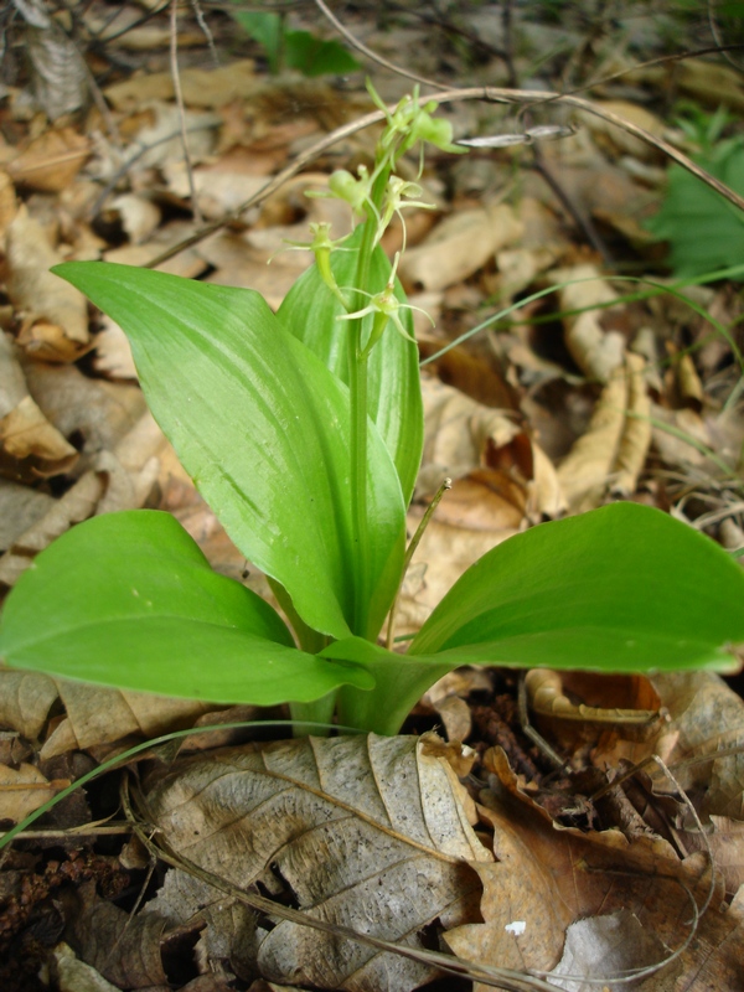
closest to cam between the small greenish flower at x=383, y=311 and the dry brown leaf at x=114, y=717? Use a full sentence. Answer: Of the small greenish flower at x=383, y=311 and the dry brown leaf at x=114, y=717, the one in front from the camera's view is the small greenish flower.
closest to cam between the point at x=564, y=721 and the green leaflet at x=259, y=437? Use a full sentence. Answer: Of the point at x=564, y=721 and the green leaflet at x=259, y=437, the one in front from the camera's view is the green leaflet at x=259, y=437.
closest to cam between the dry stick at x=412, y=553 and the point at x=86, y=351? Use a full sentence. Answer: Of the dry stick at x=412, y=553 and the point at x=86, y=351, the one in front from the camera's view is the dry stick at x=412, y=553.
Give me the direct distance from the dry brown leaf at x=114, y=717 to the small greenish flower at x=383, y=311. Use a full sentence. Answer: The small greenish flower at x=383, y=311 lies at a distance from the dry brown leaf at x=114, y=717 of about 0.09 metres.
I need to know if the green stem at x=360, y=418 is closer than 0.25 metres to the camera. Answer: yes
Camera distance of the point at x=599, y=786? Use a full sentence. Answer: The point at x=599, y=786 appears at a camera distance of 0.19 metres.
What's the distance from my viewpoint to the point at x=408, y=788? Use a full sentence. Answer: Seen from the camera, the point at x=408, y=788 lies at a depth of 0.18 metres.
